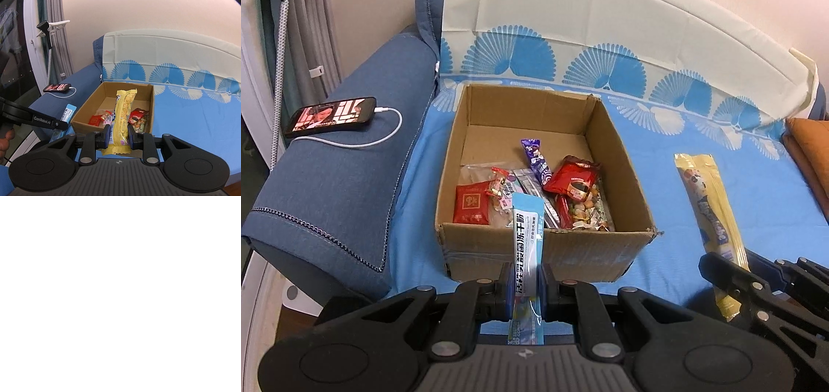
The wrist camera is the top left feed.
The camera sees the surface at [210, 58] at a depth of 59.4 centimetres.
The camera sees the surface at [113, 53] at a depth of 79.4 centimetres.
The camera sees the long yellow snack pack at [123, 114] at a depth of 14.3 centimetres.
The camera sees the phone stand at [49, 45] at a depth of 71.0 centimetres.
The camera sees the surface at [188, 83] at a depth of 72.5 centimetres.
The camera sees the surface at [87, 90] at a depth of 66.6 centimetres.
